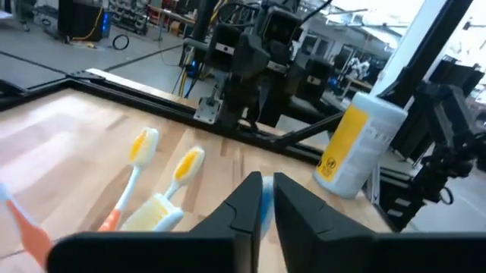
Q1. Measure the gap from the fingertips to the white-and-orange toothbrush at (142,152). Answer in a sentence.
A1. The white-and-orange toothbrush at (142,152) lies roughly 110 millimeters from the fingertips.

